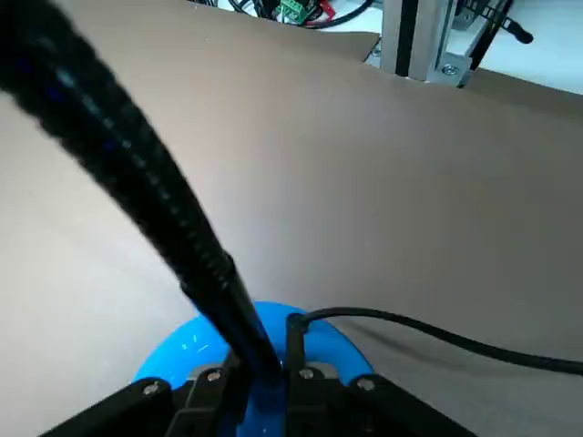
> More than 3.1 cm between the camera and the black gooseneck near column 197, row 238?
yes
> Give an estimate of the distance between the black gooseneck near column 197, row 238 and the spot at pixel column 398, row 95.
25.9 cm
> How far back from the lens is the spot at pixel column 398, row 95?
27.6 cm
> Of the spot at pixel column 515, row 62 and the spot at pixel column 167, row 340, which one is farther from the camera?
the spot at pixel column 515, row 62
> Estimate the camera's range to the spot at pixel column 82, row 350.
21.1 cm
> Next: depth of the spot at pixel column 153, row 122 minus depth of the spot at pixel column 68, row 412.
11.1 cm
> What distance is the spot at pixel column 134, row 323 from the camera at?
21.4 cm
